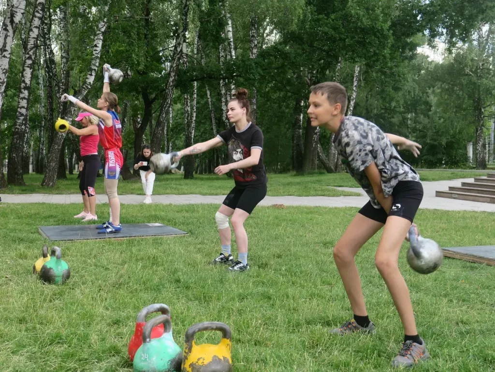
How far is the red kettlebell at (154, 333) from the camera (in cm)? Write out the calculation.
Edge pixels: (154, 303), (132, 361)
Physical size ≈ 36.1 cm
Size in pixels = √((154 − 132)² + (361 − 303)²) = 62 px
Focal length ≈ 480 px
Distance from the camera = focal length × physical size / size in pixels = 480 × 36.1 / 62 = 279.5 cm
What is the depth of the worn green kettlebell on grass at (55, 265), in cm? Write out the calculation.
Edge pixels: (55, 246), (55, 284)
Physical size ≈ 36.5 cm
Size in pixels = 284 − 246 = 38 px
Distance from the camera = focal length × physical size / size in pixels = 480 × 36.5 / 38 = 461.1 cm
